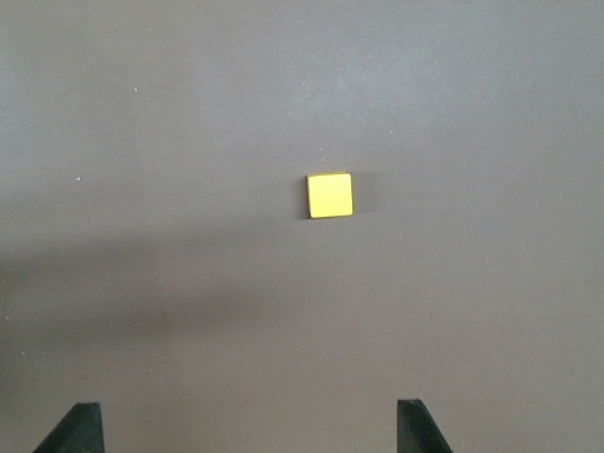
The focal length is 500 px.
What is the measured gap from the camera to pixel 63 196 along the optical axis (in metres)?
0.644

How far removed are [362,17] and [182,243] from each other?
14.39 inches

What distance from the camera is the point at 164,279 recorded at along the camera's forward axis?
66.4 centimetres

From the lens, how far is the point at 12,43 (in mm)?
611

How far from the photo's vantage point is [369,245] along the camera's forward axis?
0.663m

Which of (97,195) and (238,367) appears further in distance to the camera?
(238,367)

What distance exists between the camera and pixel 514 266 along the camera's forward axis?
0.671m

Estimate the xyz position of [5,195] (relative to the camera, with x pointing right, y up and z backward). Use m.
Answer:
(-0.392, 0.041, -0.642)

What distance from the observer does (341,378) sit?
692 millimetres

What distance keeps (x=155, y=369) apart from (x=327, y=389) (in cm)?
24.0

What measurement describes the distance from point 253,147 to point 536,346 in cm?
46.7

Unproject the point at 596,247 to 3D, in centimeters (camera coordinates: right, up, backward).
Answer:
(38.9, -2.7, -66.9)

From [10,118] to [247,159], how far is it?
30.9cm

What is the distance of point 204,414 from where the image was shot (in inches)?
27.43

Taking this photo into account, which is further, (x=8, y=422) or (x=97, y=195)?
(x=8, y=422)

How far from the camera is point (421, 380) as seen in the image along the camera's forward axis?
2.278 feet

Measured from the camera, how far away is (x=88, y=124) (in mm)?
630

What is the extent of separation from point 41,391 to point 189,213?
334 millimetres

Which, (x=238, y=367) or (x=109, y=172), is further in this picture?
(x=238, y=367)

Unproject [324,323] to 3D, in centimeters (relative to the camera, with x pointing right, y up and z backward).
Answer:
(3.0, -13.1, -67.9)

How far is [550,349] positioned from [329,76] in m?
0.472
